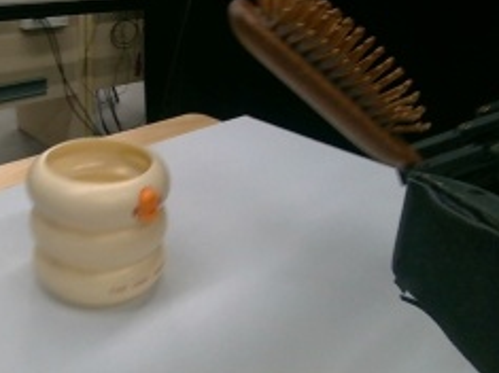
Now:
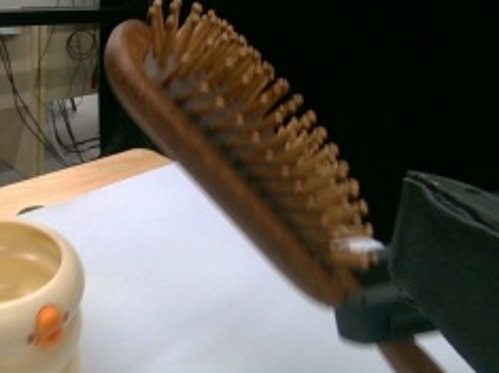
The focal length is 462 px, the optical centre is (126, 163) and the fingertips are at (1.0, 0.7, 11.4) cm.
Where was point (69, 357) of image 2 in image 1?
[159, 243]
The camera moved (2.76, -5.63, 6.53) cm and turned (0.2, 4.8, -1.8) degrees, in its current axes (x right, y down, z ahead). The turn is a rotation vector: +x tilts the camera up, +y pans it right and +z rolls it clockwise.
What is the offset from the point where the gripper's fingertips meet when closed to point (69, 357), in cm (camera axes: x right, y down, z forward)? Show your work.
In image 1: (159, 243)
Lens distortion: small
With the camera's turn undone = (159, 243) rotated by (-0.2, -4.8, 1.8) degrees = (118, 245)
Parallax in y = 245 - 357 = -112 px
Pixels from centre = 245 - 163 = 82 px
Depth = (focal length * move down - pixels from centre * move ahead) / parallax = (462 * (-5.63) - 82 * 6.53) / (-112) = (-2601.06 - 535.46) / (-112) = -3136.52 / (-112) = 28.0 cm
Right of the camera = (x - centre x) * depth / focal length = (69 - 126) * 28.0 / 462 = -3.5 cm
Down from the camera = (y - centre y) * depth / focal length = (357 - 163) * 28.0 / 462 = 11.8 cm
Offset = (right, down, depth) - fingertips = (-3.5, 11.8, 28.0) - (1.0, 0.7, 11.4) = (-4.5, 11.1, 16.6) cm
Would closing now pinch that exact spot? no
